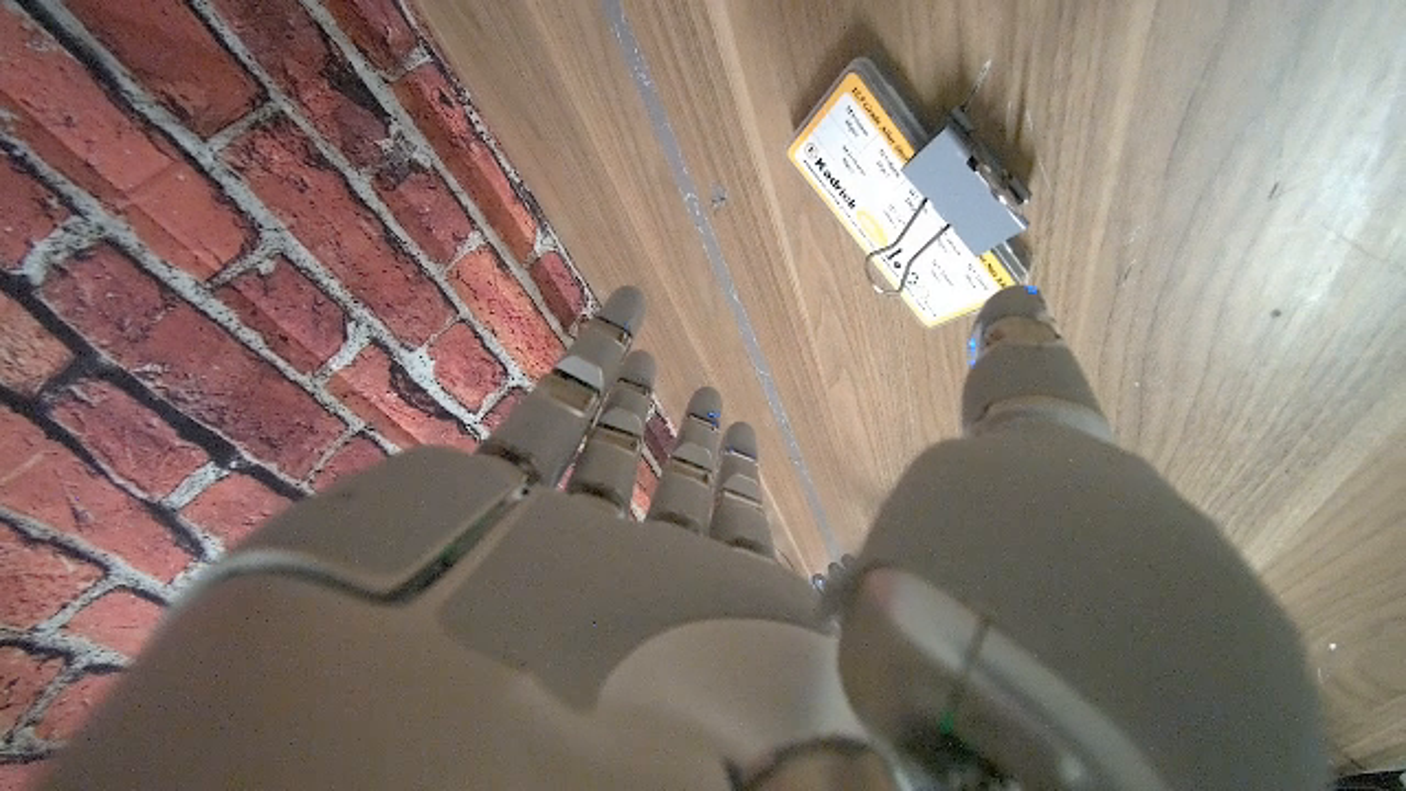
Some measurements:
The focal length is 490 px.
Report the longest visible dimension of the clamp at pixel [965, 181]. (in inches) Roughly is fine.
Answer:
2
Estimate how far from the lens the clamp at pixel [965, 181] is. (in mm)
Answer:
204
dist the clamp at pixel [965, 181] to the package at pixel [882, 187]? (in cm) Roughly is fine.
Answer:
5
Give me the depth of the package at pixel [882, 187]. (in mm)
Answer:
245
